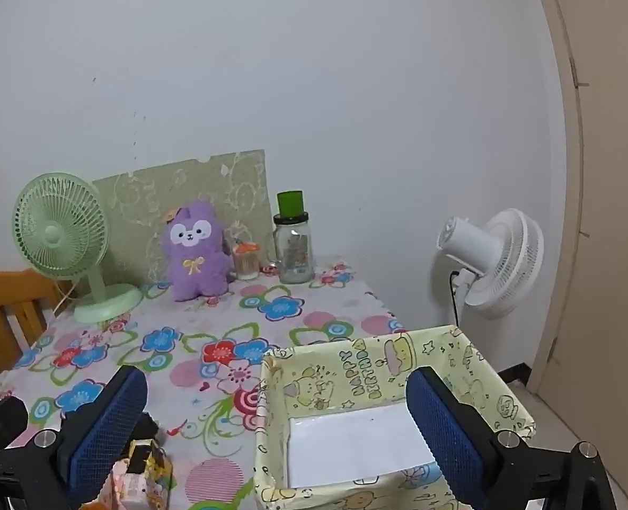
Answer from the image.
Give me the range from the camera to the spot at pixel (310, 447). 27.4 cm.
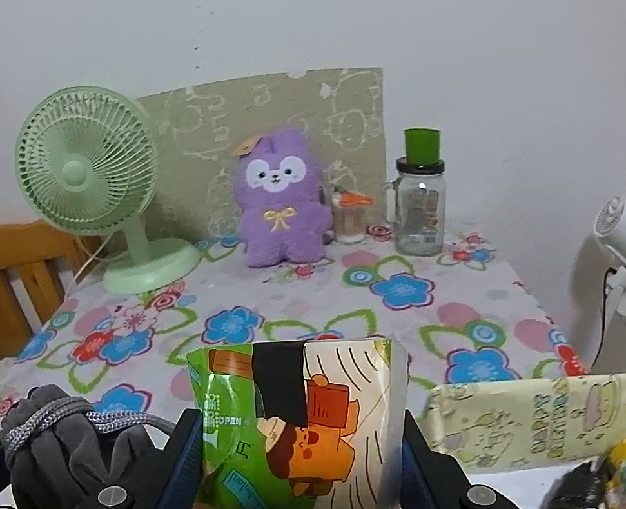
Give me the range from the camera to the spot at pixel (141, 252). 60.2 cm.
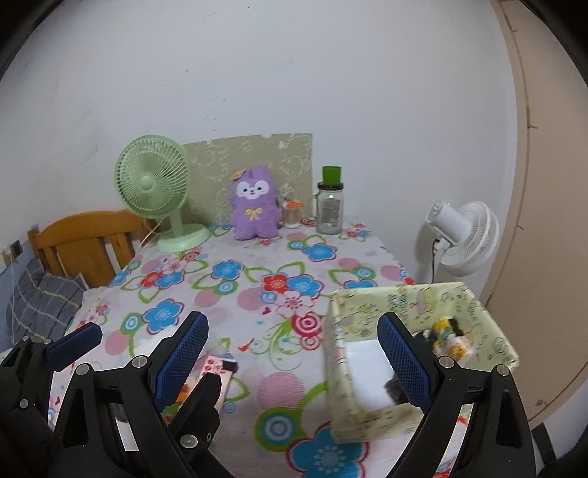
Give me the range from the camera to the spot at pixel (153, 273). 47.4 cm.
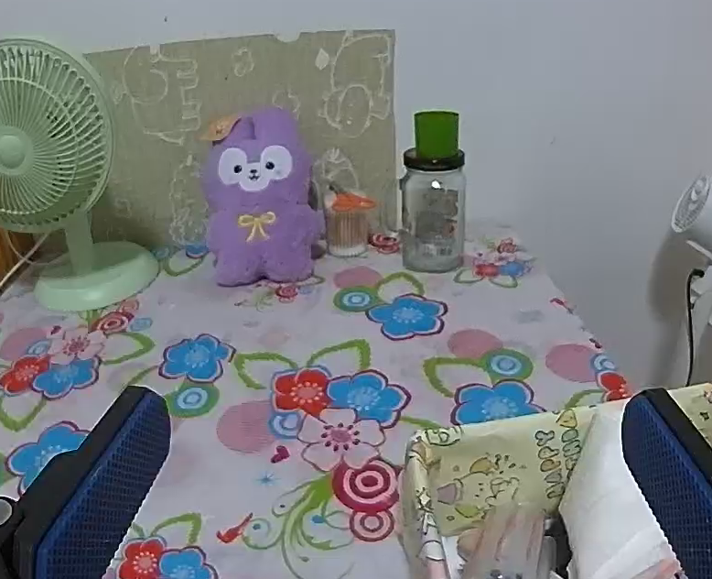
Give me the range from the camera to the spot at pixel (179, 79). 68.5 cm.
